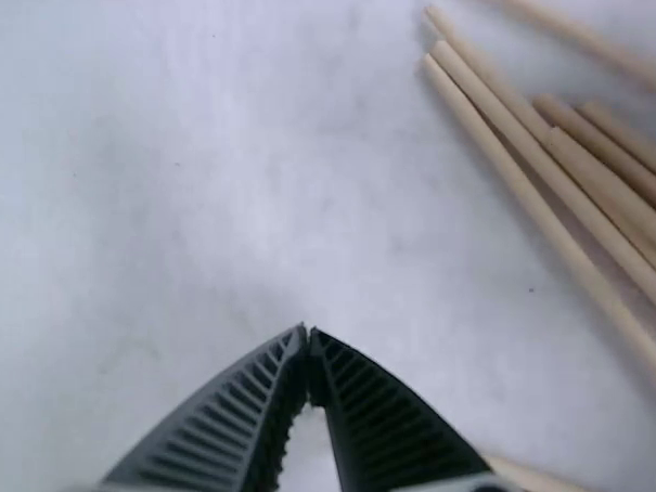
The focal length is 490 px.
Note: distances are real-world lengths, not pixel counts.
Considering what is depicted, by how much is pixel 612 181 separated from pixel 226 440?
131 mm

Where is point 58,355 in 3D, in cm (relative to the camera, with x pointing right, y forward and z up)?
(-10.4, 19.0, -4.2)

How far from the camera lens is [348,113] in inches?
6.91

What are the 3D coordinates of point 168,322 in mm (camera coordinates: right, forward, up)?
(-59, 181, -28)

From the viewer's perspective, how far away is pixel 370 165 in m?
0.171

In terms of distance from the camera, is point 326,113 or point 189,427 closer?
point 189,427

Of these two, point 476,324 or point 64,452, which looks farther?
point 64,452

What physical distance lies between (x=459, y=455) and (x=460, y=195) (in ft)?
0.322

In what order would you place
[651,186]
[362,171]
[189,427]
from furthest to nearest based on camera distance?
[362,171]
[651,186]
[189,427]

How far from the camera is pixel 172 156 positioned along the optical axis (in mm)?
190

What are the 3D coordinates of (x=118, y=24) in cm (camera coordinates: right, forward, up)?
(-8.6, 20.4, 9.1)

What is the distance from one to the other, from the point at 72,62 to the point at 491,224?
181mm

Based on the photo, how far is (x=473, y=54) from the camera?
6.57 inches

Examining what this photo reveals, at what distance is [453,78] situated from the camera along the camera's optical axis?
0.553 feet

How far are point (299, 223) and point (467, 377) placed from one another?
0.250 feet

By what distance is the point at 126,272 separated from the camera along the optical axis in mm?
188

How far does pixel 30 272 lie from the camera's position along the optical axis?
198 mm

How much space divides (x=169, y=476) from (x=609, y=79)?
0.165 meters

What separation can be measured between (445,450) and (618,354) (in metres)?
0.091

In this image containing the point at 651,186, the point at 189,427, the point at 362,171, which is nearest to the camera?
the point at 189,427

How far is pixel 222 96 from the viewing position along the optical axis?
0.617 feet

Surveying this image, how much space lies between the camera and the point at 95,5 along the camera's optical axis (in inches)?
8.17

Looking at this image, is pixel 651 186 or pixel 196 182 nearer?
pixel 651 186
